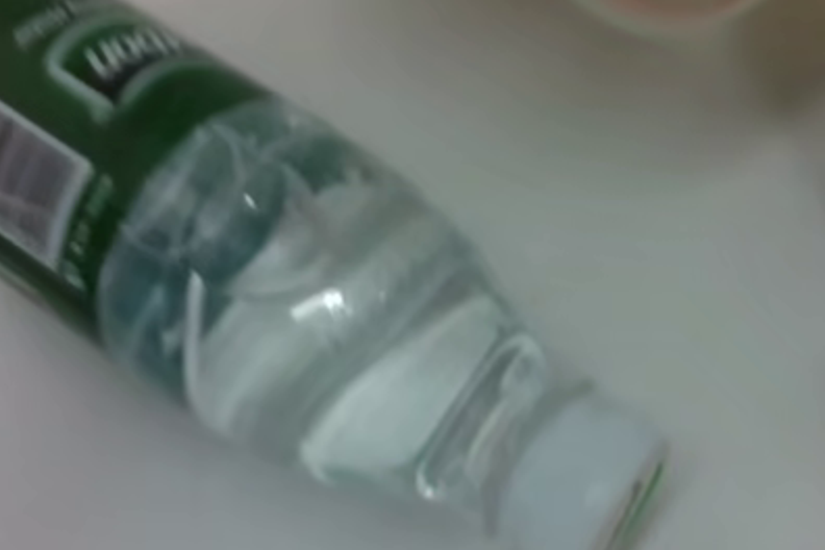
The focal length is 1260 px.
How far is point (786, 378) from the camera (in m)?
0.262
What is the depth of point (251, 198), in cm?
21.9
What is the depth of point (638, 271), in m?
0.273
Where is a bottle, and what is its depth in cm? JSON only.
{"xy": [242, 257], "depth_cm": 21.8}
